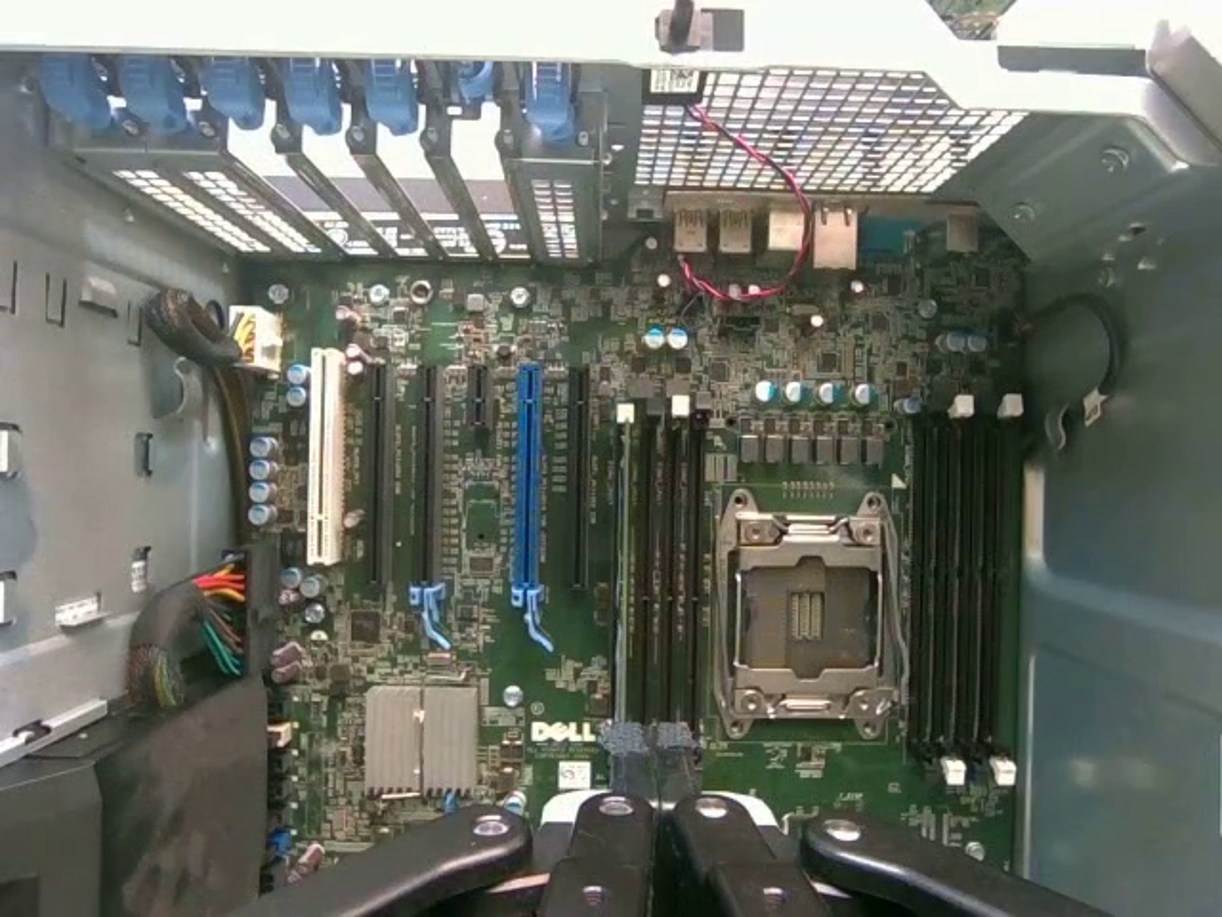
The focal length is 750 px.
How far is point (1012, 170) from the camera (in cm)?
24.1
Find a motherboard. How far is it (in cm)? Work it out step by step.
Location: (575, 501)
Opposite edges: (279, 539), (1014, 549)
Size in the image = sqrt((1014 - 279)^2 + (549 - 539)^2) = 735 px
True size ≈ 30.8 cm
Distance = focal length * true size / size in the image = 750 * 30.8 / 735 = 31.4 cm
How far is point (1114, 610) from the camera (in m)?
0.26
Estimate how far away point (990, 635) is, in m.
0.32
